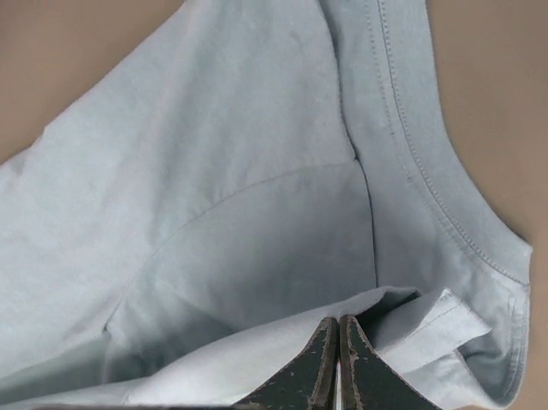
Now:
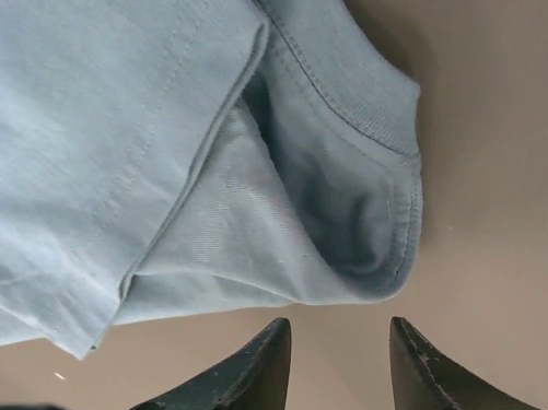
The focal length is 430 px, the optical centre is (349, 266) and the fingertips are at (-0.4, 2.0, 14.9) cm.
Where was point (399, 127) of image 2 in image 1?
[520, 269]
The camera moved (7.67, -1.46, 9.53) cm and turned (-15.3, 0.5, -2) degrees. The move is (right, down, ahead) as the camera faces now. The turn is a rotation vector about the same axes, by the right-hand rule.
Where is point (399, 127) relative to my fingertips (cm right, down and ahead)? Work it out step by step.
Same point in image 1: (520, 269)
Lens distortion: small
With the camera's turn undone = (520, 269) rotated by (15.3, -0.5, 2) degrees = (523, 158)
Shift in x = 523 - 399 = 124 px
Pixels from centre = 523 - 349 = 174 px
Depth = (focal length · move right - pixels from centre · move ahead) / shift = (430 · 7.67 - 174 · 9.53) / 124 = (3298.1 - 1658.22) / 124 = 1639.88 / 124 = 13.2 cm
Right of the camera = (x - centre x) · depth / focal length = (399 - 349) · 13.2 / 430 = 1.5 cm
Down from the camera = (y - centre y) · depth / focal length = (127 - 266) · 13.2 / 430 = -4.3 cm
Offset = (right, down, depth) - fingertips = (1.5, -4.3, 13.2) - (-0.4, 2.0, 14.9) = (1.9, -6.3, -1.7) cm
Between the fingers? no
